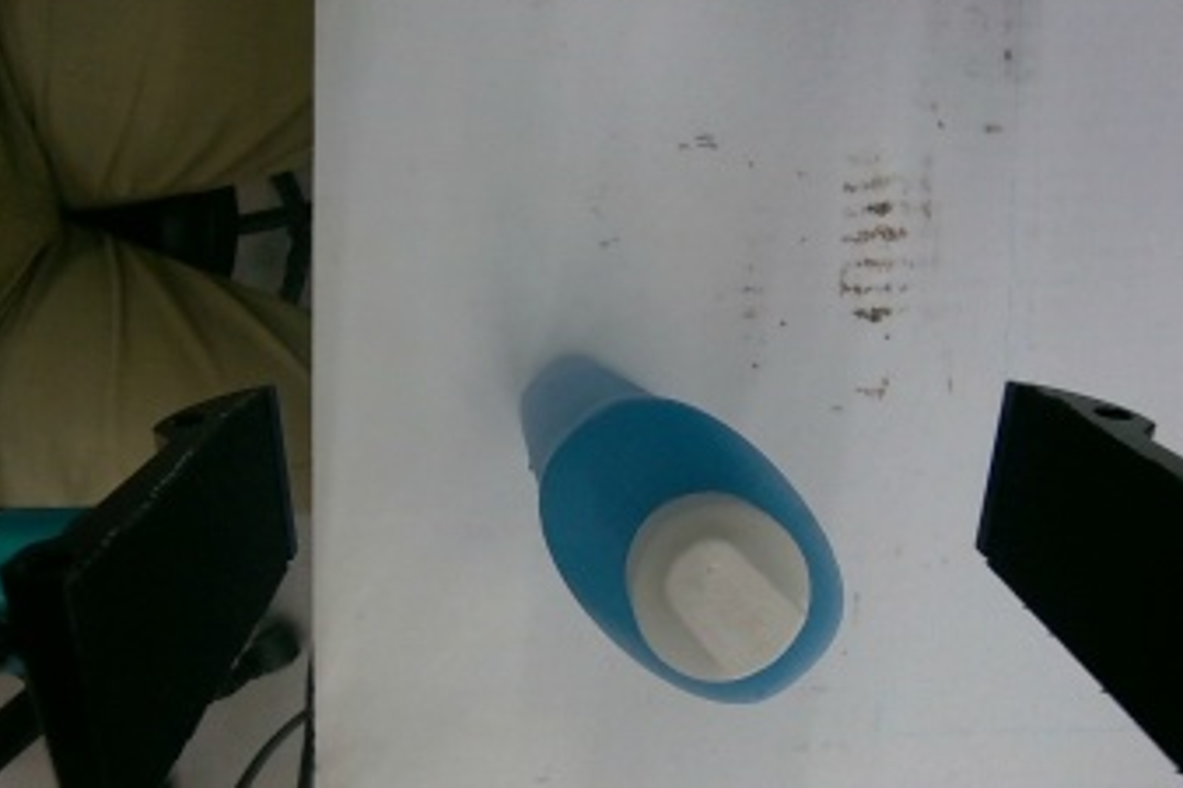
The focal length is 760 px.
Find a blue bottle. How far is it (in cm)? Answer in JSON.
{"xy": [691, 548], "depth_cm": 12.6}
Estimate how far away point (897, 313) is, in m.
0.330
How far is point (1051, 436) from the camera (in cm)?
8.7
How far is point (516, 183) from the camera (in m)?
0.318
